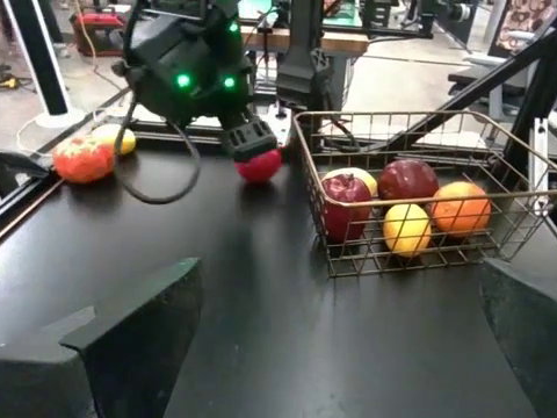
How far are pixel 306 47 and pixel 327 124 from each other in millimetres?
214

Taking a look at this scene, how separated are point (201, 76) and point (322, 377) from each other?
0.310 m

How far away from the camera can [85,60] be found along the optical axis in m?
4.136

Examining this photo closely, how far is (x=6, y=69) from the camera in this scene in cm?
374.5

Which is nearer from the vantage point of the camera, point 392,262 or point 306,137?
point 392,262

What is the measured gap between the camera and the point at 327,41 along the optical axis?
61.06 inches

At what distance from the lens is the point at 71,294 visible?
1.351ft

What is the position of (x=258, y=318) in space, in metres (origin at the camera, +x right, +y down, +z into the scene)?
(-0.020, 0.111, 0.383)

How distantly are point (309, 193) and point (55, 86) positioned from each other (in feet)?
9.230

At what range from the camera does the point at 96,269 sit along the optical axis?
44.0 cm

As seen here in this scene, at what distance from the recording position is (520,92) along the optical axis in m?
1.801

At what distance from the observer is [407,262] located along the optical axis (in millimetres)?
437

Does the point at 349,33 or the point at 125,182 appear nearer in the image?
the point at 125,182

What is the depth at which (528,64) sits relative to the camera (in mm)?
514

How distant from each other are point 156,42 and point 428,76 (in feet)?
12.377

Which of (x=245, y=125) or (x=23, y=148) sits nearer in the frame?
(x=245, y=125)

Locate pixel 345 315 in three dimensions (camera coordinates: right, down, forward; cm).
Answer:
(7.0, 11.0, 38.5)
